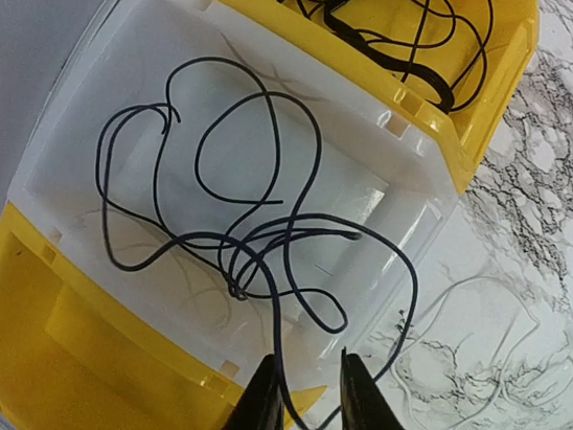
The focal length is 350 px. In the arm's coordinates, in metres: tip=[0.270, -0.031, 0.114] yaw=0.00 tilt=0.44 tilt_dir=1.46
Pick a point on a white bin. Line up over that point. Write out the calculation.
White bin: pixel (124, 43)
Where the gripper would land: (302, 280)
Error right in the picture ~ -0.075 m
Error up in the picture ~ 0.115 m
Picture right, in the arm's axes = (cos(yaw), sin(yaw)) = (cos(0.00), sin(0.00)) = (1.000, 0.000)
Picture up, in the arm's axes = (-sin(yaw), cos(yaw)) = (0.000, 1.000)
Move = error right * picture right + error up * picture up = -0.075 * (1.000, 0.000) + 0.115 * (0.000, 1.000) = (-0.075, 0.115) m
Target = tip + move = (0.270, -0.031) + (-0.075, 0.115) = (0.195, 0.084) m
Length of the move = sqrt((-0.075)**2 + 0.115**2) = 0.137 m
Lined up before moving (within 0.02 m)? 0.137 >= 0.02, so no
